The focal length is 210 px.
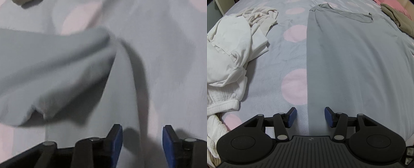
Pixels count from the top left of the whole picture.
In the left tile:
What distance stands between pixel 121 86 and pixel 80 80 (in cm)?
3.9

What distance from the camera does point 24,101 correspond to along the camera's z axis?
24.1cm

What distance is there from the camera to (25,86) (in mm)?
254

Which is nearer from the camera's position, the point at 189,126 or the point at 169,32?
the point at 189,126

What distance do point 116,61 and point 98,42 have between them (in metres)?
0.03

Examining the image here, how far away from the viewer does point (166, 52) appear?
20.5 centimetres

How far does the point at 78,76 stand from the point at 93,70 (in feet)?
0.05

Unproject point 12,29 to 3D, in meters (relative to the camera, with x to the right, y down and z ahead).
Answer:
(-0.155, -0.088, 0.322)

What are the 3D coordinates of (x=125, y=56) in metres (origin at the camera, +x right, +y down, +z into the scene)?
(0.020, -0.025, 0.194)

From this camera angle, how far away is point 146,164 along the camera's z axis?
156 mm

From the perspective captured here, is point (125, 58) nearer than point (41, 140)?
Yes

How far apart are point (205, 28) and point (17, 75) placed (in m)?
0.23

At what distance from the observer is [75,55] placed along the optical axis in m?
0.22

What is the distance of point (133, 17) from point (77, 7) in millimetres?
89

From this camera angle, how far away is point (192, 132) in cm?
16.8

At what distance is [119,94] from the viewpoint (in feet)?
0.61

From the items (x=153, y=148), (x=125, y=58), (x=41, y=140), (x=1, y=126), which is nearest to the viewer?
(x=153, y=148)

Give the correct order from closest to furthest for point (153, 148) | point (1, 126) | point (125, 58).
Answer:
point (153, 148) < point (125, 58) < point (1, 126)

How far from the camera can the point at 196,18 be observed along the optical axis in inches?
8.10

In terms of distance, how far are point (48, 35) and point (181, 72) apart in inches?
7.04

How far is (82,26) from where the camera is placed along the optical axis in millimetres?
261

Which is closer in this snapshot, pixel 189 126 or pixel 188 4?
pixel 189 126

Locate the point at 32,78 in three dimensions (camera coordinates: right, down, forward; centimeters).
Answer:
(-8.9, -0.7, 25.2)
